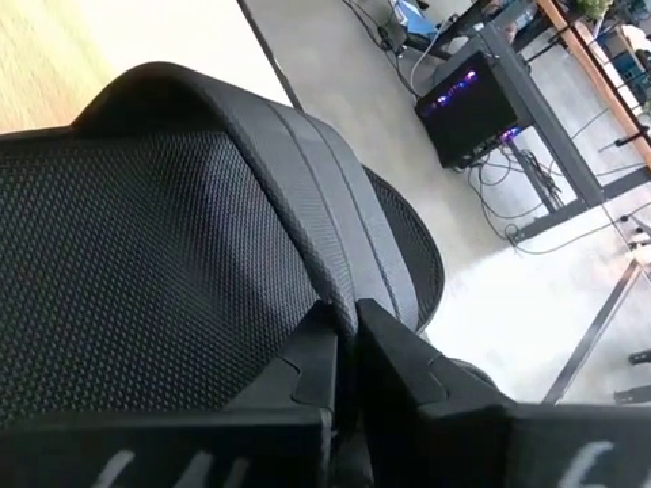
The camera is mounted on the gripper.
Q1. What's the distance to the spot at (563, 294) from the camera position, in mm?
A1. I'd estimate 2993 mm.

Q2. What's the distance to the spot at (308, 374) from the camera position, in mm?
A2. I'd estimate 68 mm.

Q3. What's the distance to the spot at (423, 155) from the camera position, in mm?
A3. I'd estimate 2642 mm.

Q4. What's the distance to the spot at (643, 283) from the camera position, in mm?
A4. I'd estimate 4105 mm.

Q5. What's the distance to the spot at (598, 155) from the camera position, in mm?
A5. I'd estimate 2697 mm.

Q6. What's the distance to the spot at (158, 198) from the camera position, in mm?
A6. I'd estimate 146 mm.

